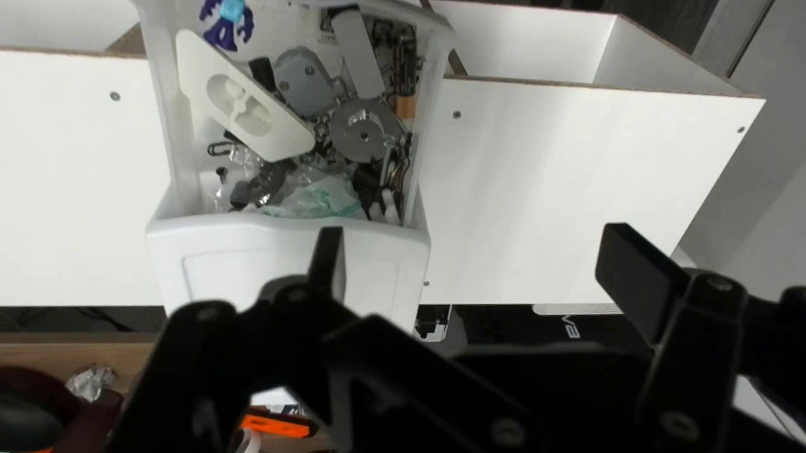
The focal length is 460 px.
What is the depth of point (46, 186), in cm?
43.3
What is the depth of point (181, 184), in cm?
28.1
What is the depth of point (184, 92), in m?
0.26
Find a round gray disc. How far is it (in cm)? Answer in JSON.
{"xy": [358, 134], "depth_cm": 29.2}
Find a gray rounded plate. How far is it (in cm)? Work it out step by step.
Position in the image: (305, 83)
Edges: (283, 99), (324, 67)
Size in pixels = √((324 − 283)² + (99 − 67)²) = 52 px
Physical size ≈ 3.1 cm
Depth = focal length × physical size ÷ size in pixels = 460 × 3.1 ÷ 52 = 27.4 cm
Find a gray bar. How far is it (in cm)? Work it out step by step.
Position in the image: (358, 54)
Edges: (343, 59), (373, 49)
Size in pixels = √((373 − 343)² + (59 − 49)²) = 32 px
Physical size ≈ 1.8 cm
Depth = focal length × physical size ÷ size in pixels = 460 × 1.8 ÷ 32 = 25.9 cm
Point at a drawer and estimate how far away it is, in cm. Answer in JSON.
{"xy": [429, 94], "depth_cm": 26.8}
